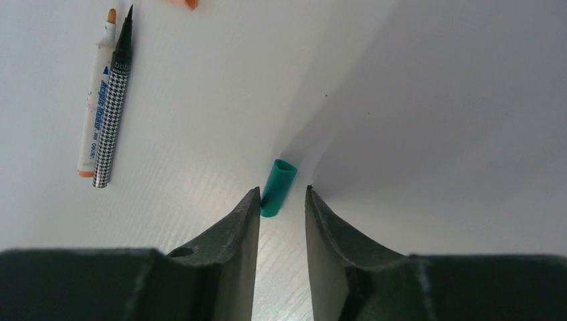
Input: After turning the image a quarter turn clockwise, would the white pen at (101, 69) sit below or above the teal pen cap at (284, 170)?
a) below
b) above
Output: b)
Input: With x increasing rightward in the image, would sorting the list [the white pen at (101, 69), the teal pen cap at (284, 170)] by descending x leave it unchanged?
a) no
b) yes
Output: a)
